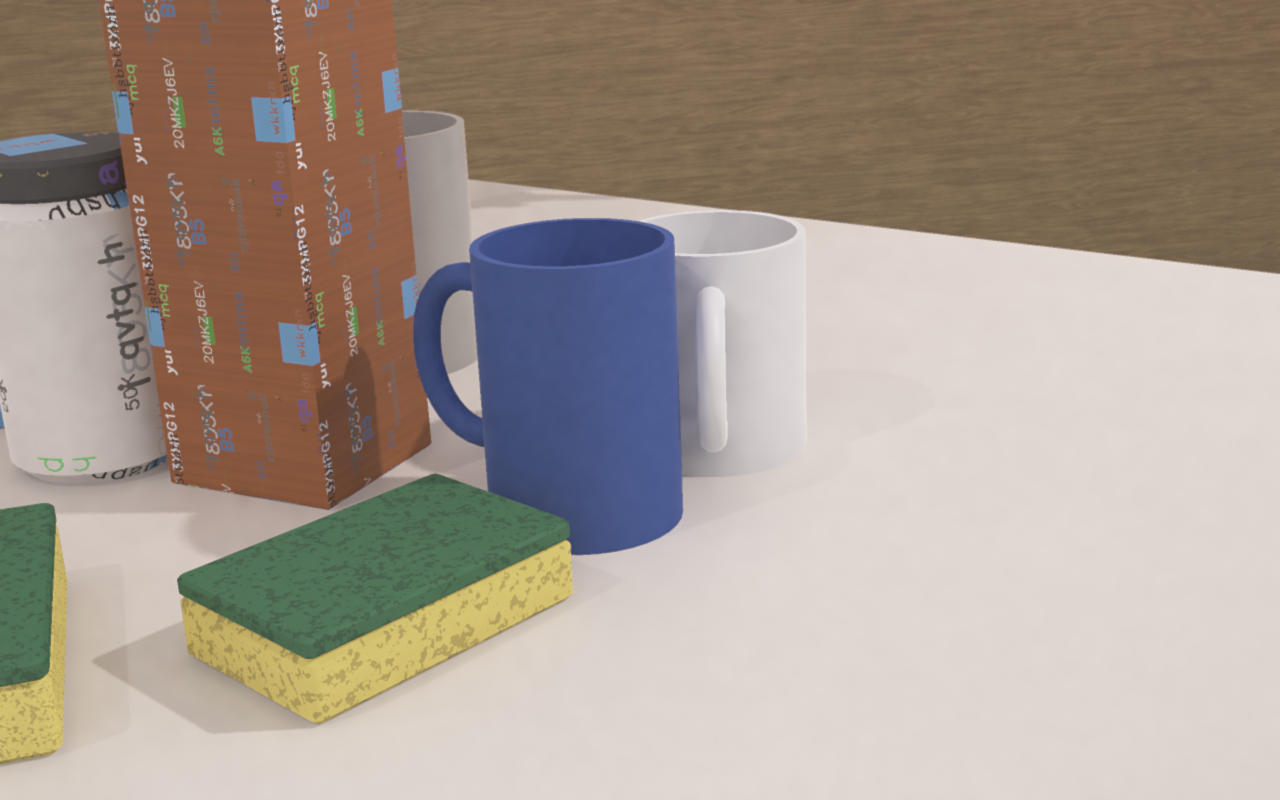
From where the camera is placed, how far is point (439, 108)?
3.102 meters

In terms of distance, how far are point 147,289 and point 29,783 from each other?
0.213 m

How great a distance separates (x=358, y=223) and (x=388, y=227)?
0.019 m

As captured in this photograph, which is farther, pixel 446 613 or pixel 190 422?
pixel 190 422

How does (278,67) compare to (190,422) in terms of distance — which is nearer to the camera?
(278,67)

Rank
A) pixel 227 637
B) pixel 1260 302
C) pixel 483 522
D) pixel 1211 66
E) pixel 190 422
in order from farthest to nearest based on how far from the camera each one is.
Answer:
pixel 1211 66, pixel 1260 302, pixel 190 422, pixel 483 522, pixel 227 637

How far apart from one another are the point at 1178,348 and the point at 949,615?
0.281 meters

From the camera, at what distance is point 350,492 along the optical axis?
579 millimetres

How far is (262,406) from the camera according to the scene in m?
0.566

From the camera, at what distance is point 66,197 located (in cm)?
56.4

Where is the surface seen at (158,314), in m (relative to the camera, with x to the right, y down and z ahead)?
(-0.173, -0.031, 0.573)

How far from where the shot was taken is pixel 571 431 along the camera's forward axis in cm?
51.1

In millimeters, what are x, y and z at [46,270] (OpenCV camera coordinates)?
(-211, -46, 568)

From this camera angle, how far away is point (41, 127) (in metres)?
2.930

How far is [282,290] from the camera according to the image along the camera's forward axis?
0.545 metres

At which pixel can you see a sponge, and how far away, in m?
(374,593), 0.446 m

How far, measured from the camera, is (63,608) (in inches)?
19.22

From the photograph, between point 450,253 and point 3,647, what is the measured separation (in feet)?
1.033
